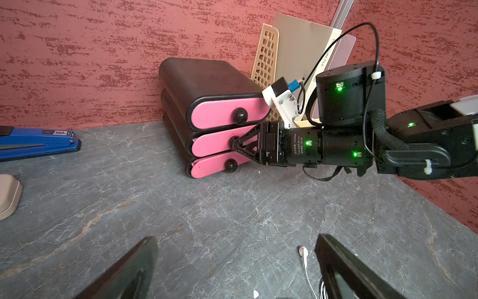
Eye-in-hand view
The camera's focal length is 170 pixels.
tool tip to the white earbud at (302, 250), in tool frame
In centimeters, please. Roughly is fine. Digits only. Use signs: + is right and down and forward.
[12, 21, 13]
